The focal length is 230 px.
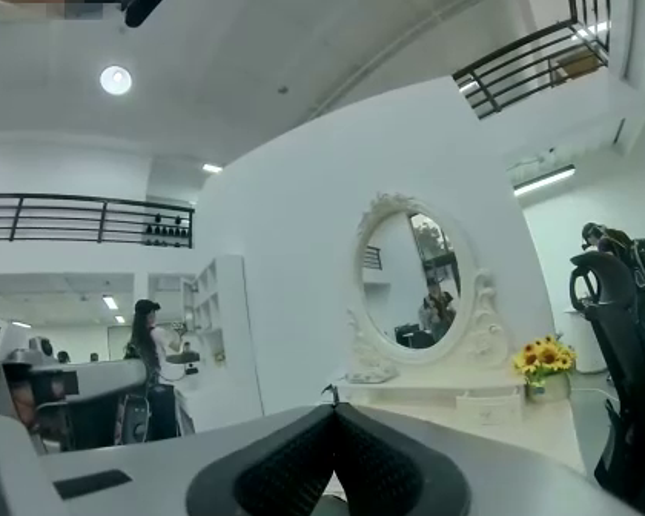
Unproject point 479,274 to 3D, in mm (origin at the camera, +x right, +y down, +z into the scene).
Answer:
(502, 40, 653)

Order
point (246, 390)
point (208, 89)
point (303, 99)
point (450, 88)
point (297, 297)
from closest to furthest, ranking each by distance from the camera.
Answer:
point (450, 88)
point (297, 297)
point (246, 390)
point (208, 89)
point (303, 99)

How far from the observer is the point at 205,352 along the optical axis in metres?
2.341

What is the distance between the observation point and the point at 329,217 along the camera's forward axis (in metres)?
1.281

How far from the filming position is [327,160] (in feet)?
4.405

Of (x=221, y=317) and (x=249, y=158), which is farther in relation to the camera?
(x=249, y=158)

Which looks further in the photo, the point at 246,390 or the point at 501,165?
the point at 246,390

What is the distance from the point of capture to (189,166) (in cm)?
497.4

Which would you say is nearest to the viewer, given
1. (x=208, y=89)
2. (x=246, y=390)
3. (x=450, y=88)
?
(x=450, y=88)

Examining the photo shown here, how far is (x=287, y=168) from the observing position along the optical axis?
168.1 cm

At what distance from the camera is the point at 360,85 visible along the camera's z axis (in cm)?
427.8

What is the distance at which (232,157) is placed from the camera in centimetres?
519.8

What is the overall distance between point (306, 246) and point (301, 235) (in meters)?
0.089

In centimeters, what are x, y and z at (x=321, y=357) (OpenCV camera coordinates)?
(-0.8, 56.1, 124.2)

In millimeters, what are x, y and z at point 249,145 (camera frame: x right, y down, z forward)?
(-1660, -2597, 5066)

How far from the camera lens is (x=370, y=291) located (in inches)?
40.73

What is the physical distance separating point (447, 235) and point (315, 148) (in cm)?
105.0

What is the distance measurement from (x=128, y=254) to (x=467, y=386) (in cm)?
423.9

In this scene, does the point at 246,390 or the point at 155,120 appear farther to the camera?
the point at 155,120

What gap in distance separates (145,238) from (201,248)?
1244 millimetres

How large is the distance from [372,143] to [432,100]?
343 mm

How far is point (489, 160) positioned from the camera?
70.6cm

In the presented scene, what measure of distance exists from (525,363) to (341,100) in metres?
5.535
